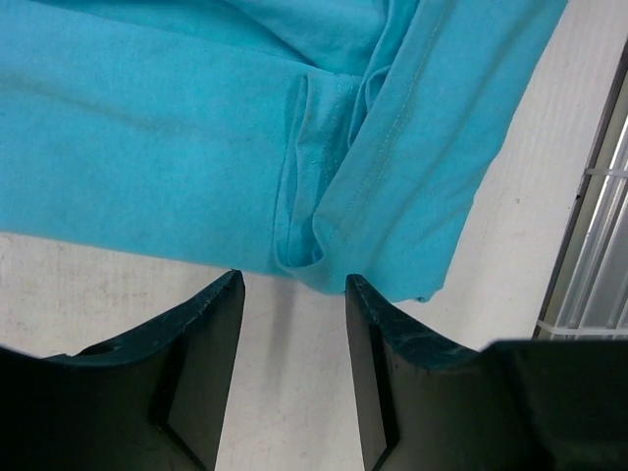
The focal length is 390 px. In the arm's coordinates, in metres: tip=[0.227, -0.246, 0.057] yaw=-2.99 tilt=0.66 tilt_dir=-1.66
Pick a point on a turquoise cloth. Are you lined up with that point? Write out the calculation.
Turquoise cloth: pixel (310, 141)
Spot straight below the gripper: (282, 257)
Gap right in the image ~ 0.013 m
Gap up in the image ~ 0.053 m
Image right, in the arm's axes = (cos(yaw), sin(yaw)) = (cos(-2.99), sin(-2.99)) = (-0.989, -0.151)
Image up, in the arm's axes = (-sin(yaw), cos(yaw)) = (0.151, -0.989)
Move = gap right * image right + gap up * image up = 0.013 * (-0.989, -0.151) + 0.053 * (0.151, -0.989) = (-0.005, -0.054) m
New position = tip + move = (0.227, -0.246) + (-0.005, -0.054) = (0.222, -0.300) m
Distance to move = sqrt((-0.005)**2 + (-0.054)**2) = 0.054 m
Lined up (within 0.02 m)? 0.054 >= 0.02, so no
